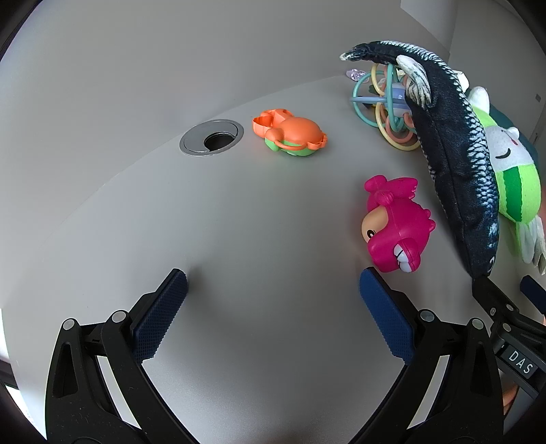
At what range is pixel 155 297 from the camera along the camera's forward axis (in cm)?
8.7

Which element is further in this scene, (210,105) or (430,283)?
(210,105)

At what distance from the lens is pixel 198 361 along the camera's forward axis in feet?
0.333

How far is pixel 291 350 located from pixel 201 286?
0.234 feet

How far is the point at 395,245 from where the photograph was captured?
0.108 m

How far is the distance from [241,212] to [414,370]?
0.150 metres

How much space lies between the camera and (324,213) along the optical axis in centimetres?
16.2

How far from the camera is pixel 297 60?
278mm

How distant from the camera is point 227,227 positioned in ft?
0.515

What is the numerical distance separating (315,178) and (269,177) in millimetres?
41

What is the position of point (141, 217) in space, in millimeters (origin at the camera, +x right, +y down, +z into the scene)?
(-119, -1, 164)

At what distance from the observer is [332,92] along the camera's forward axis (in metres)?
0.304

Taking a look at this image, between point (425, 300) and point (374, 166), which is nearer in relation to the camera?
point (425, 300)

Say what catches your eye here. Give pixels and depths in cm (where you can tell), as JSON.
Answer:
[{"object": "fish", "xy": [454, 154]}, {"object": "pink plastic toy", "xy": [396, 225], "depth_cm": 11.0}, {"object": "orange crab toy", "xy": [290, 133], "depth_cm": 17.5}, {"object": "ring rattle", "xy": [386, 109]}]

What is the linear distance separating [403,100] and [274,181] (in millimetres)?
175

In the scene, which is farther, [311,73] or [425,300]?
[311,73]

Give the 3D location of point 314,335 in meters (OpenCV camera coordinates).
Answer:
(0.024, 0.070, 0.111)

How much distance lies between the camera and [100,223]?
0.529 ft
